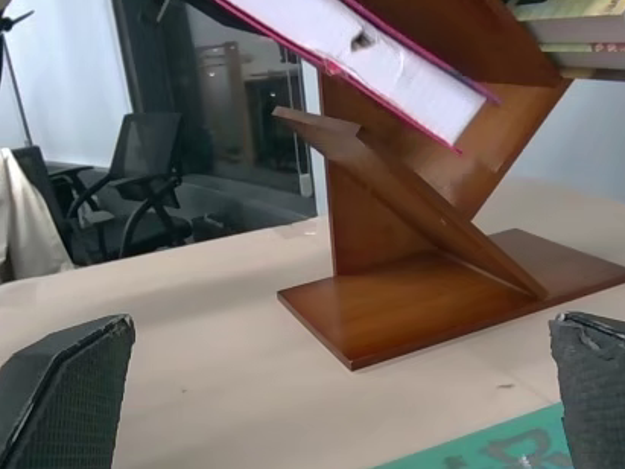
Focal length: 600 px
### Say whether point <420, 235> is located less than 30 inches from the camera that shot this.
yes

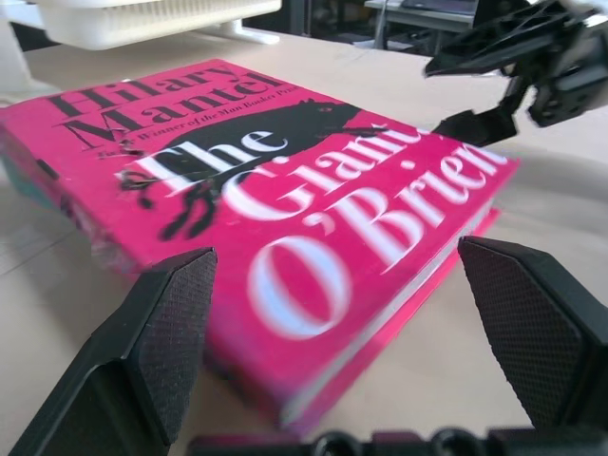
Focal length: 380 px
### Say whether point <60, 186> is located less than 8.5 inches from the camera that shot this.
yes

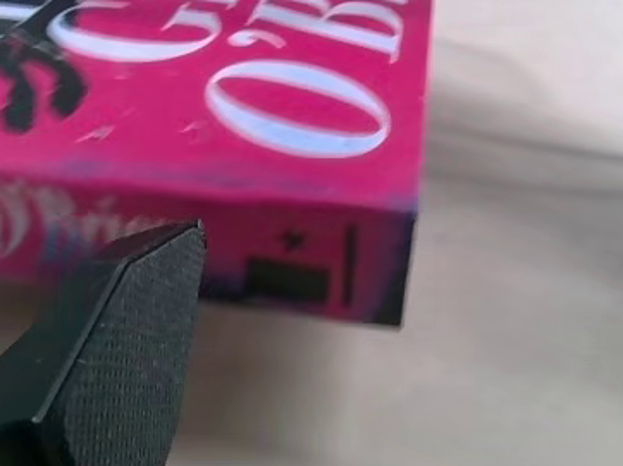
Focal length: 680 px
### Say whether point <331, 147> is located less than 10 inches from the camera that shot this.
yes

